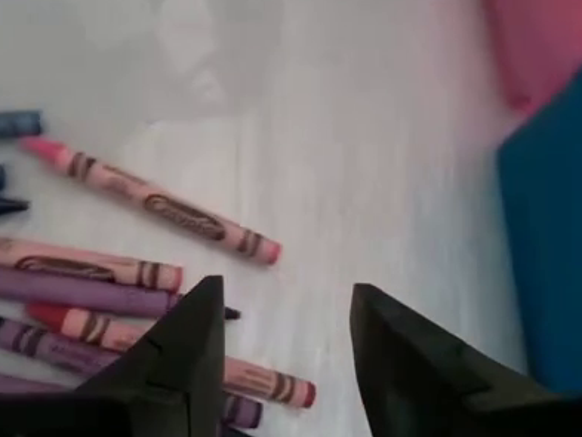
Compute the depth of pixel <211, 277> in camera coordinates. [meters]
Approximately 0.105 meters
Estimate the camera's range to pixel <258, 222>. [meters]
Approximately 0.179 meters
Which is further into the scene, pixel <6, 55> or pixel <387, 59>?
Pixel <387, 59>
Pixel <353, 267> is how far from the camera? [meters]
Approximately 0.189 meters
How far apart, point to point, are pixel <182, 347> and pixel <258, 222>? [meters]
Approximately 0.111 meters
